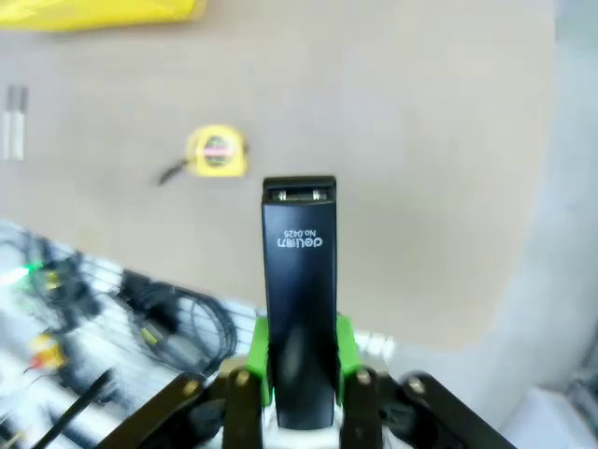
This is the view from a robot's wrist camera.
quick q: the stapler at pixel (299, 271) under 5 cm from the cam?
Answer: No
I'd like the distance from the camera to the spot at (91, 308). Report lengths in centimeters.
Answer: 65.6 cm
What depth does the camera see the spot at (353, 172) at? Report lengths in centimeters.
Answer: 38.0 cm
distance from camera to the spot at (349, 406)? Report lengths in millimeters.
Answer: 85 mm
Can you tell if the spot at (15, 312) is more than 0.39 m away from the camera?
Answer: Yes
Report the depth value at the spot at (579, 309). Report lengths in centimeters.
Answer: 124.5 cm
